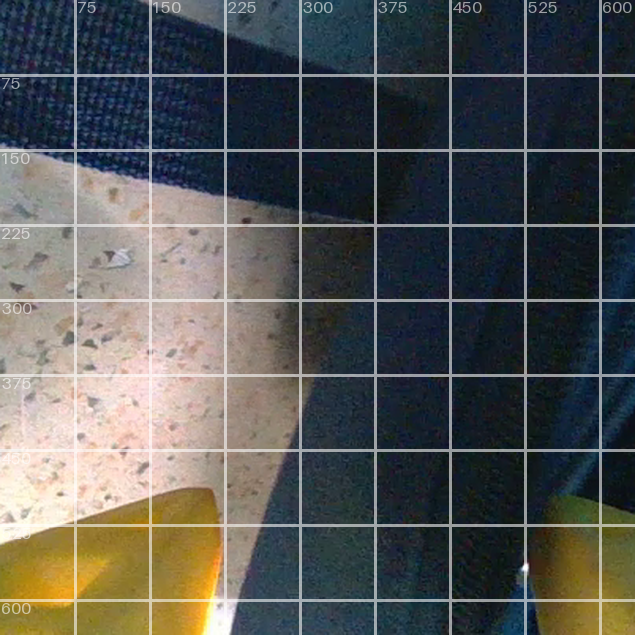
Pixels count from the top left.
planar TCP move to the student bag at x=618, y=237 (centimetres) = right 2.8 and up 4.7
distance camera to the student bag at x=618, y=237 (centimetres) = 7.0
